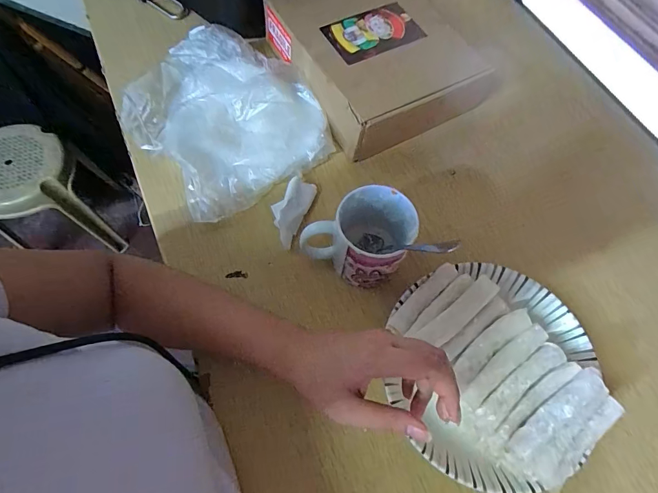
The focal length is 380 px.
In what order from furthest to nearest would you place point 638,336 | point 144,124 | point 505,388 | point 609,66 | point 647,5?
point 609,66 > point 647,5 > point 144,124 > point 638,336 > point 505,388

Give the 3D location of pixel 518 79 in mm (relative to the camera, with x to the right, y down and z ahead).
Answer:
(296, -262, 588)

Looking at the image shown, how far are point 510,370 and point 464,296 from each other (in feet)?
0.26

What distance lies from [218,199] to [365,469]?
33.6cm

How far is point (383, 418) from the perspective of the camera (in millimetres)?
284

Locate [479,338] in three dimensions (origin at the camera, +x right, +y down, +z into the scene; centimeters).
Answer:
(14.6, 8.9, 36.5)

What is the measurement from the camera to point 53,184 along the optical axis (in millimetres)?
1156

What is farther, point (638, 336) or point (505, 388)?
point (638, 336)

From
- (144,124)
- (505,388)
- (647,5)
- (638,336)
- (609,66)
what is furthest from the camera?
(609,66)

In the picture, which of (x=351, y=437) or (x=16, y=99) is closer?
(x=351, y=437)

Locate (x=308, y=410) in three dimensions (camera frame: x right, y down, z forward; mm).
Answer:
(-21, 166, 379)

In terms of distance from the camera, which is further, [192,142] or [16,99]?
[16,99]

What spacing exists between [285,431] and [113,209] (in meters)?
1.46

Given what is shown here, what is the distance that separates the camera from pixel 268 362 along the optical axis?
0.32m

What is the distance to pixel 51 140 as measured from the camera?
3.975 ft

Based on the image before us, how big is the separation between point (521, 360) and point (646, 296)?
8.55 inches

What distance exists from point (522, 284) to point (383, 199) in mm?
183

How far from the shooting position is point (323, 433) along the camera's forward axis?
37.3 cm

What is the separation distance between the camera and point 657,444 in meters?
0.38

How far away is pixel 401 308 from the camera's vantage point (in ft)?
1.27

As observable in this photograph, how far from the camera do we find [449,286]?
39.3 centimetres

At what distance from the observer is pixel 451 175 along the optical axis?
50.6 centimetres

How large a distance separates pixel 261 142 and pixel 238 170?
47mm
